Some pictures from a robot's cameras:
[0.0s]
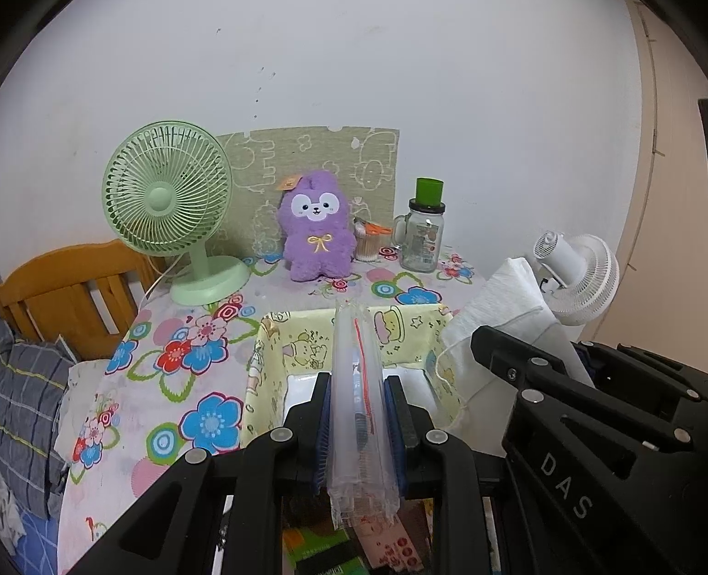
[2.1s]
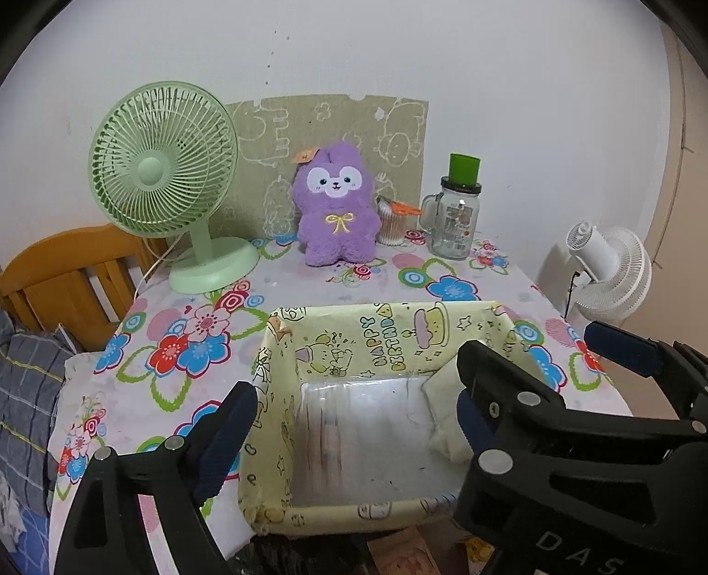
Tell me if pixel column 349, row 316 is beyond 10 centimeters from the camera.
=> Yes
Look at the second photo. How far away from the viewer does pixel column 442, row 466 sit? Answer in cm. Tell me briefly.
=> Maybe 19.3 centimeters.
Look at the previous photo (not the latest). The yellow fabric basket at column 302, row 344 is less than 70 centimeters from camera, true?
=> Yes
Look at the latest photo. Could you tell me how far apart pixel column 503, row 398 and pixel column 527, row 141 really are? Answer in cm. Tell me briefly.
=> About 69.4 centimeters.
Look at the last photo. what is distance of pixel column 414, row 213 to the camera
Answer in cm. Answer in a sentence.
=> The depth is 46.8 centimeters.
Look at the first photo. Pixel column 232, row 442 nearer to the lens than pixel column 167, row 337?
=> Yes
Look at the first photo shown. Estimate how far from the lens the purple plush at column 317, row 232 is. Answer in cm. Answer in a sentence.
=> It's roughly 51.1 centimeters from the lens.
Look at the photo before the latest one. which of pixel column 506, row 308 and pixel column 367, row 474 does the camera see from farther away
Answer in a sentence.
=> I think pixel column 506, row 308.
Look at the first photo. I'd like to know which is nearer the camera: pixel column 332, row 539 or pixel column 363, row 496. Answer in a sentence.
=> The closer one is pixel column 363, row 496.
